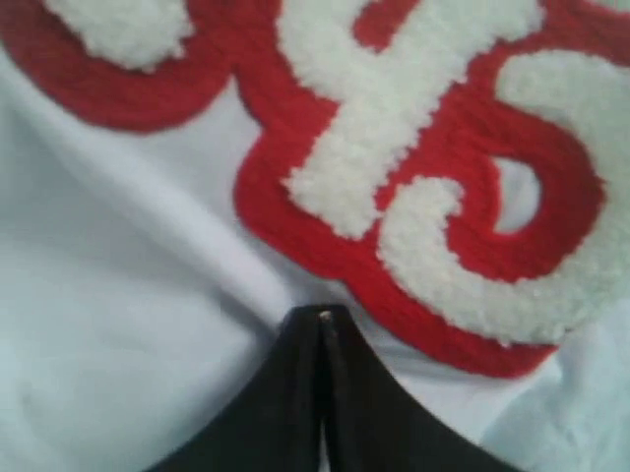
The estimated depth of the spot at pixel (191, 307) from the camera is 10.7cm.
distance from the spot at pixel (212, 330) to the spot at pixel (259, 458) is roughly 5.1cm
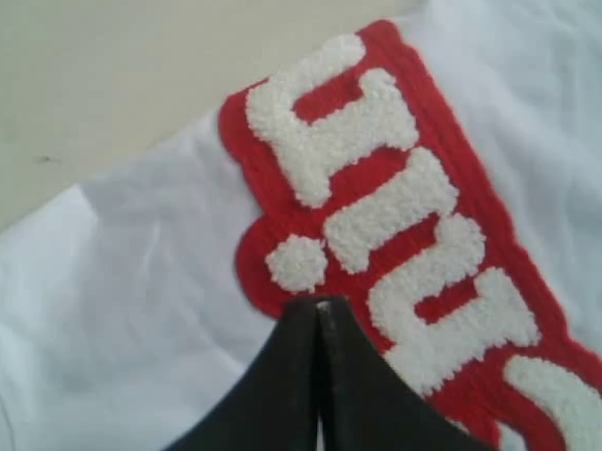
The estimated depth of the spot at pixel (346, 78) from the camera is 19.8cm.
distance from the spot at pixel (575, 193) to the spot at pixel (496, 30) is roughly 7.5cm
